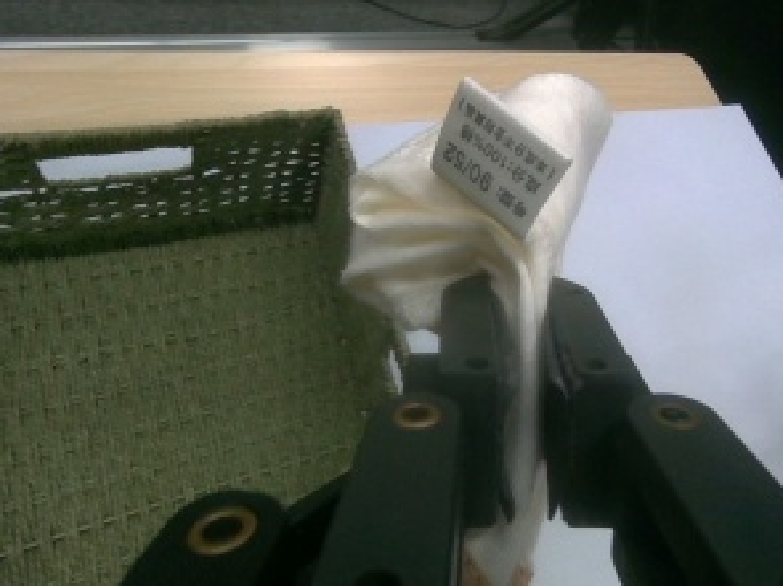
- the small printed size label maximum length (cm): 2.1
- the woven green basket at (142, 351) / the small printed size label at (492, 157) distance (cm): 34.8
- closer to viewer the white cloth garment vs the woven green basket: white cloth garment
